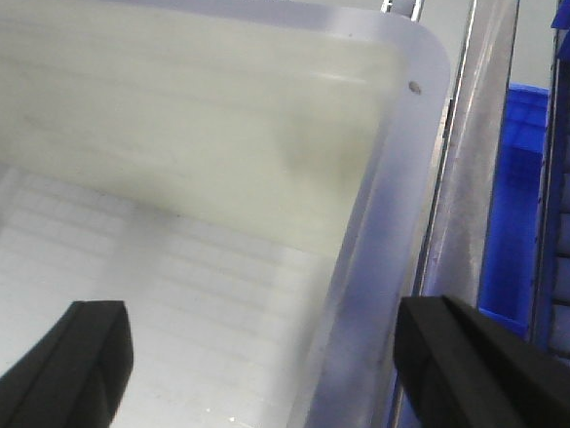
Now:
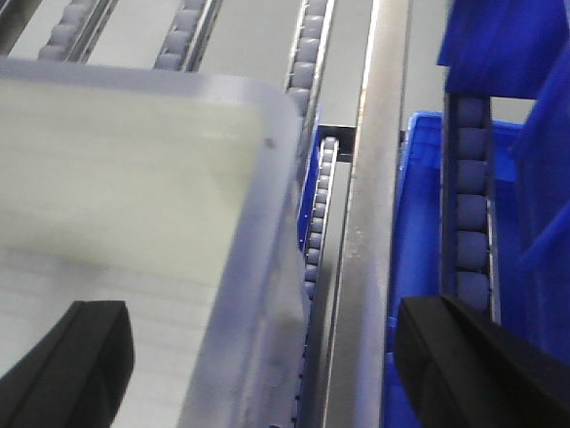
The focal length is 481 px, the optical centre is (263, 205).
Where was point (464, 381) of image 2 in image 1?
on the gripper
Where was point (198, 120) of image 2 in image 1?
[324, 58]
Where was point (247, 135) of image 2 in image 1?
[380, 79]
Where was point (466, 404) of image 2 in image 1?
on the gripper
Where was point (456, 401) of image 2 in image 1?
on the gripper
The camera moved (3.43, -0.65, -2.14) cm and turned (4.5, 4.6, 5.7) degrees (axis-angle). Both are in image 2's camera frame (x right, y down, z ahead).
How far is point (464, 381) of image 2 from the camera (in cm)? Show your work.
Same point in image 1: it moves with the camera, so can't triangulate
Depth: about 8.7 cm
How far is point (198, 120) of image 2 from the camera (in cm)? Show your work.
Same point in image 1: (324, 58)
Lens distortion: small
Corrected for the turn = (324, 58) rotated by (-4.5, -4.6, -5.7) degrees = (272, 96)
Parallax in x = 272 - 198 = 74 px
Pixels from centre = 272 - 263 = 9 px
Depth = (focal length * move right - pixels from centre * move ahead) / parallax = (481 * 3.43 - 9 * (-2.14)) / 74 = (1649.83 - (-19.26)) / 74 = 1669.09 / 74 = 22.6 cm
